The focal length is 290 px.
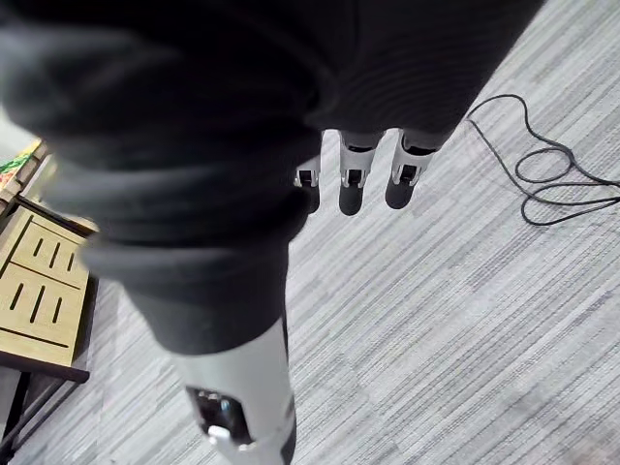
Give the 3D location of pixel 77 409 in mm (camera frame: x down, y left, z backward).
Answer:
(722, 980, -1268)

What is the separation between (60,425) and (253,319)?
70.73 inches

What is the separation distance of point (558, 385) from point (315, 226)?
26.58 inches

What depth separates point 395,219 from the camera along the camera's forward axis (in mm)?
807

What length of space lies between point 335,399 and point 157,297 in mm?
687

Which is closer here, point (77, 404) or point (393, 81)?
point (393, 81)

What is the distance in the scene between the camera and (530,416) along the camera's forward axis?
47.8cm

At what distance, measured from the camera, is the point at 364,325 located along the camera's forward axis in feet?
2.31

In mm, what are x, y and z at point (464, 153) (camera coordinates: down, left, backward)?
(-246, -440, -795)

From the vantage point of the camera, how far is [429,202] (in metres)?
0.78

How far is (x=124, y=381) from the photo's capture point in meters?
1.16

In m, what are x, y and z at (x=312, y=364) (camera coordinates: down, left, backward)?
(0.300, -0.025, -0.728)

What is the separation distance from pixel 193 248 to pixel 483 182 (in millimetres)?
841

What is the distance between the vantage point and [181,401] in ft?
3.01

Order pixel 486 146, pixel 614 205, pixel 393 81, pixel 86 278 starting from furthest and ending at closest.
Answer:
pixel 86 278, pixel 486 146, pixel 614 205, pixel 393 81

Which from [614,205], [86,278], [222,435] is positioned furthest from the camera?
[86,278]

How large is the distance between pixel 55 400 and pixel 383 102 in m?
1.99

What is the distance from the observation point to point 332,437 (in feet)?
2.04

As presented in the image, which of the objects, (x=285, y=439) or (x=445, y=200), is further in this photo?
(x=445, y=200)

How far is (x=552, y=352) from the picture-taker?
51.1 centimetres

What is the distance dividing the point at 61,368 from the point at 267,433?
167.3cm

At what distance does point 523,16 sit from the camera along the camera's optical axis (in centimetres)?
5.5
